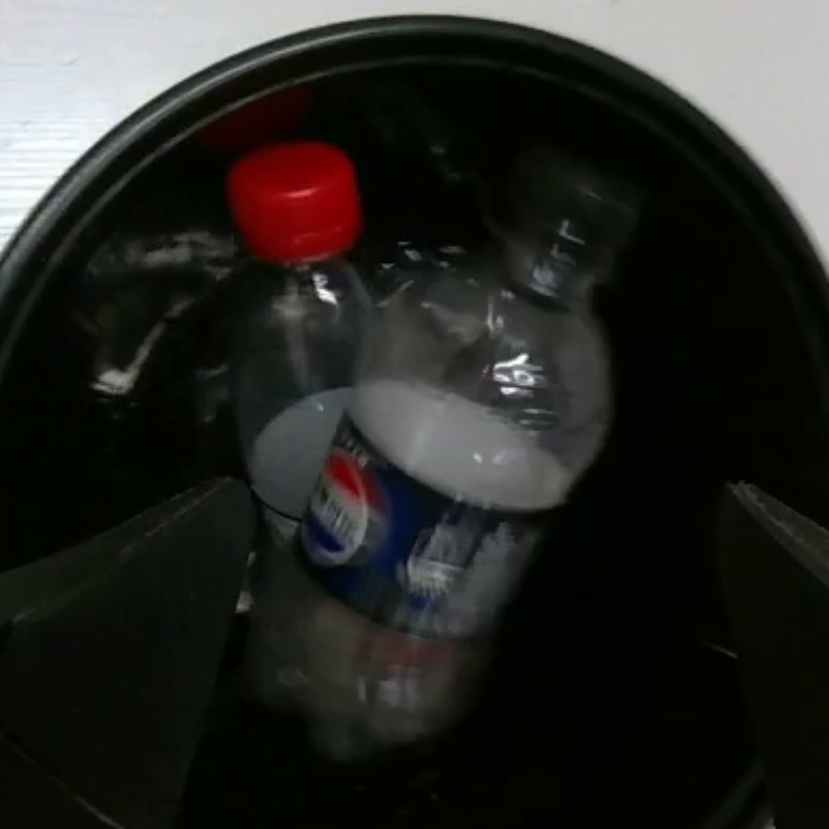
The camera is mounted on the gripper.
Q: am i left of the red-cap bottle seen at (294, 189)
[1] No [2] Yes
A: 1
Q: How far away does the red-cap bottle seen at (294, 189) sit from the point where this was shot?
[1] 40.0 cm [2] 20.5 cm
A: 2
